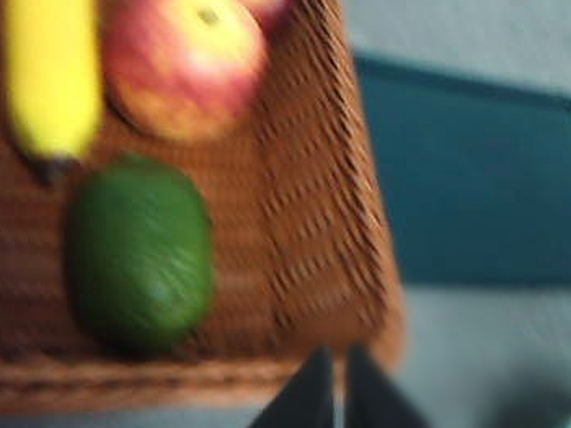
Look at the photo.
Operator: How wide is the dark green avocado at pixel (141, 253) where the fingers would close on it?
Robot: 56 millimetres
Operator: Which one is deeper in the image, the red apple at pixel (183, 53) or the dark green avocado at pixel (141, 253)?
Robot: the red apple
